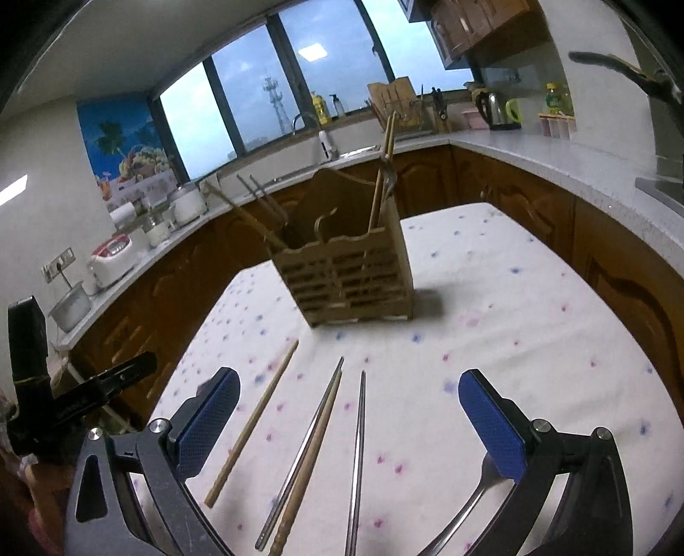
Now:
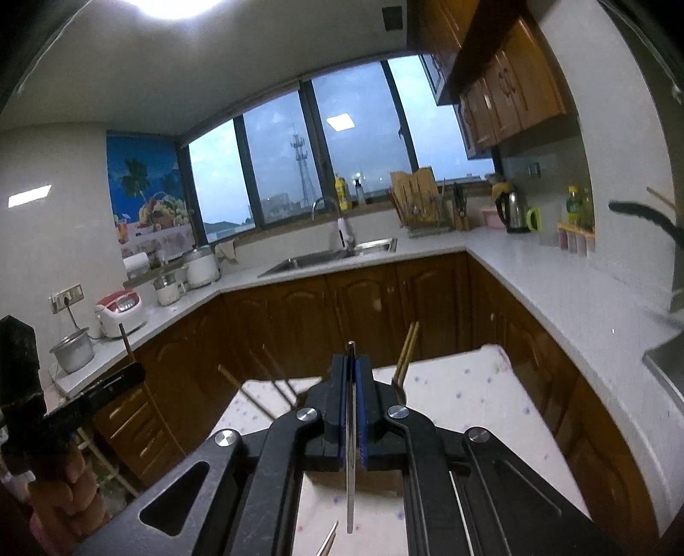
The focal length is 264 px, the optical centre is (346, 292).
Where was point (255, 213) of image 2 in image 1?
[235, 144]
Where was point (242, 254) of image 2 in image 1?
[227, 185]
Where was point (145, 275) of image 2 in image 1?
[133, 223]
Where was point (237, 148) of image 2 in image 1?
[210, 88]
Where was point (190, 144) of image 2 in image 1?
[162, 95]
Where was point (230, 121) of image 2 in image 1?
[199, 64]
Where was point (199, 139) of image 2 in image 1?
[170, 88]
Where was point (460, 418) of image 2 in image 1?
[461, 247]
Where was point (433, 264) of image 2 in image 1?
[418, 158]
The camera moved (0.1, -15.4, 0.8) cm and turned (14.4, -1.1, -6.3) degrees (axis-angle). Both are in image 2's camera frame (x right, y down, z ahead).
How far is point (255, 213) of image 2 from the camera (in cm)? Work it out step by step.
Match in image 1: (235, 144)
Lens distortion: too large to triangulate
Estimated depth ≈ 184.2 cm
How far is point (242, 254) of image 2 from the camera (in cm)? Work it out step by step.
Match in image 1: (227, 185)
Lens distortion: too large to triangulate
Estimated depth ≈ 184.8 cm
